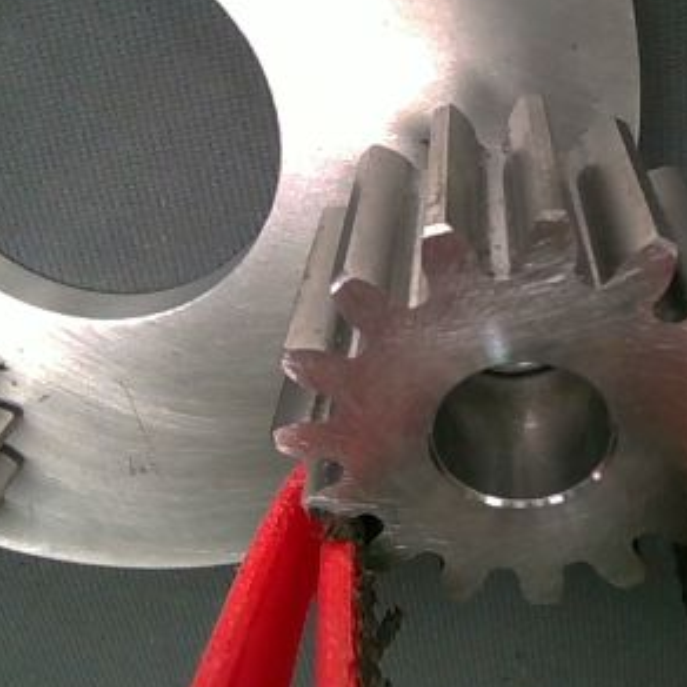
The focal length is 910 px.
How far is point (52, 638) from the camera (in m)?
0.15
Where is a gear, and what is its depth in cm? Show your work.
Position in the image: (518, 389)
Endpoints: (401, 155), (614, 582)
Span in pixels = sqrt((614 - 401)^2 + (582 - 155)^2) = 477 px
Physical span: about 4.5 cm
Distance = focal length * physical span / span in pixels = 910 * 4.5 / 477 = 8.6 cm
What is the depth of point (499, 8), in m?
0.10
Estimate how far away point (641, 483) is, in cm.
7.6
